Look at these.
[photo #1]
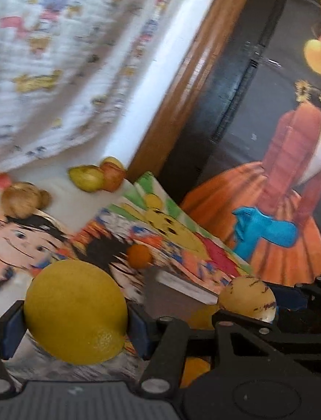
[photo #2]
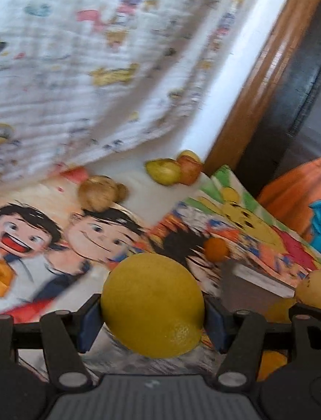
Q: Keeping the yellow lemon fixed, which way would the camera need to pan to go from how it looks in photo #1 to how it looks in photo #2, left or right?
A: left
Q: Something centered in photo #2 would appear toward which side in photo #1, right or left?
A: left
